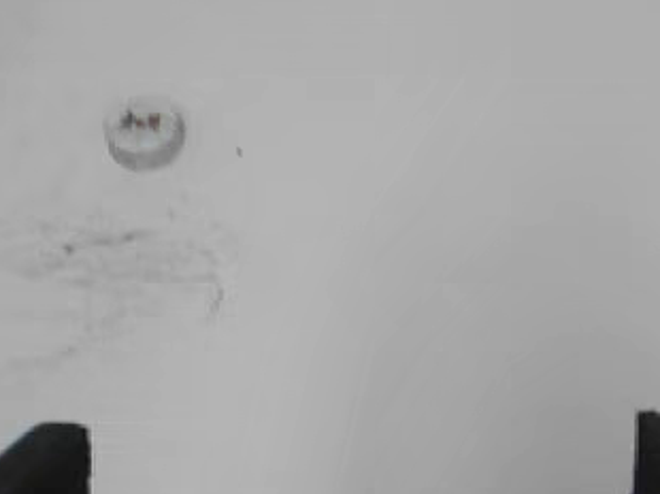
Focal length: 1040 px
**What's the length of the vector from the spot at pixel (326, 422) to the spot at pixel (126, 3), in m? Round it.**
approximately 0.21 metres

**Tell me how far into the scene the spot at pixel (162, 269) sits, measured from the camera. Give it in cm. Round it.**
approximately 40 centimetres

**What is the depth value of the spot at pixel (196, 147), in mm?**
approximately 424 millimetres

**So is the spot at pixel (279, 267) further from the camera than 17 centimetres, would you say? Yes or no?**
yes

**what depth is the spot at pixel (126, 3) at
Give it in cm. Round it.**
approximately 46 centimetres

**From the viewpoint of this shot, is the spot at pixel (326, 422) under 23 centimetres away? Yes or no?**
no

